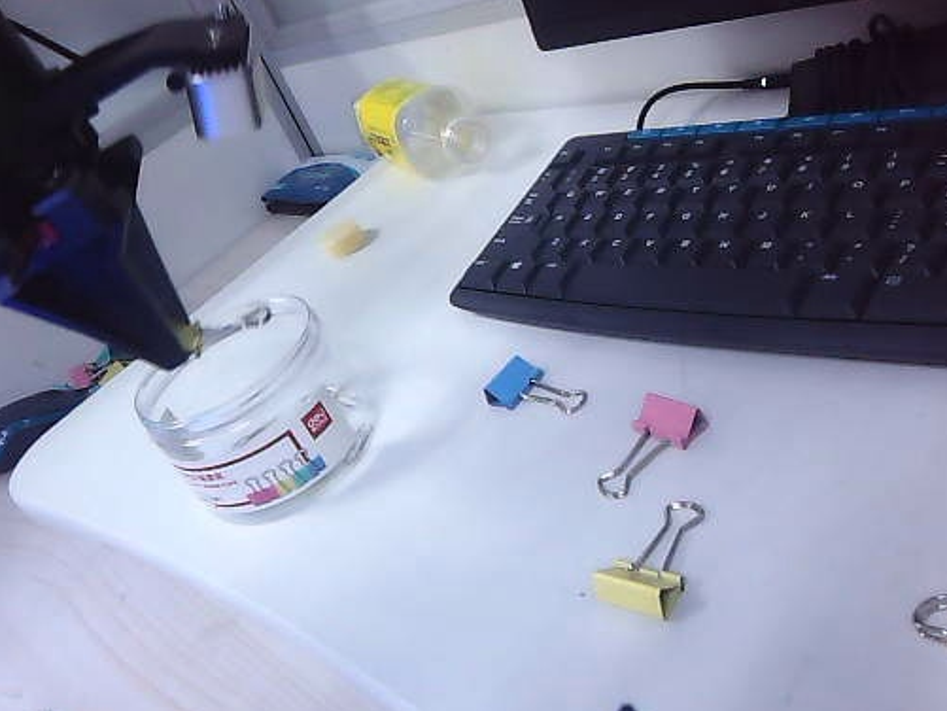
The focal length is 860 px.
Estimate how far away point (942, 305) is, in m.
0.303
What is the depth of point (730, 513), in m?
0.301
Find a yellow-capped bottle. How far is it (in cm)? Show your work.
Position in the image: (413, 123)
Endpoints: (403, 166), (437, 87)
Apparent size = √((437 − 403)² + (166 − 87)²) = 86 px
True size ≈ 6.6 cm
Depth = focal length × true size / apparent size = 860 × 6.6 / 86 = 66.0 cm
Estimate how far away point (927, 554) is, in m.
0.258
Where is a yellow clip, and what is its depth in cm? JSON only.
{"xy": [632, 587], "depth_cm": 28.3}
